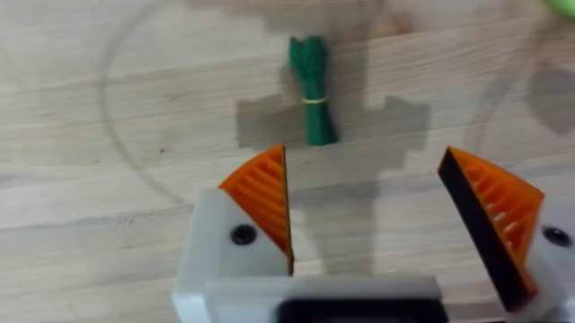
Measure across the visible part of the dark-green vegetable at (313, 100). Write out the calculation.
Physical size: about 9.6 cm
Edge pixels: (306, 38), (318, 145)
Apparent size = sqrt((318 - 306)^2 + (145 - 38)^2) = 108 px
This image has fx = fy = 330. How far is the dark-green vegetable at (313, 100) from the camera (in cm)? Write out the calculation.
Distance = focal length * physical size / apparent size = 330 * 9.6 / 108 = 29.3 cm
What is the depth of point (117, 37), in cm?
29.8
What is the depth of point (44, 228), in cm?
33.2
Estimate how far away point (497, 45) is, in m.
0.304
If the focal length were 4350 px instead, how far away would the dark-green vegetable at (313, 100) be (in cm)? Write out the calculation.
Distance = focal length * physical size / apparent size = 4350 * 9.6 / 108 = 386.7 cm
